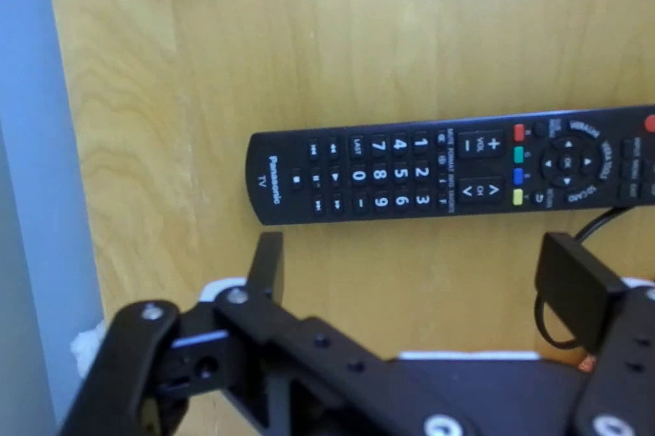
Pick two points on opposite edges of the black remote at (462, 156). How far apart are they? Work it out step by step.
Actual span ~ 4.9 cm
Opposite edges: (460, 119), (466, 214)
Span in the image = sqrt((466 - 460)**2 + (214 - 119)**2) = 95 px
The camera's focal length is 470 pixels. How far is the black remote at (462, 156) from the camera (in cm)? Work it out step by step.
Distance from the camera = focal length * actual span / span in the image = 470 * 4.9 / 95 = 24.2 cm
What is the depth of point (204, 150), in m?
0.274
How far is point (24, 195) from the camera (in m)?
0.581
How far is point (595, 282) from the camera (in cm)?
12.7
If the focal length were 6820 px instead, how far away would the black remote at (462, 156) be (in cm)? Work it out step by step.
Distance from the camera = focal length * actual span / span in the image = 6820 * 4.9 / 95 = 351.8 cm
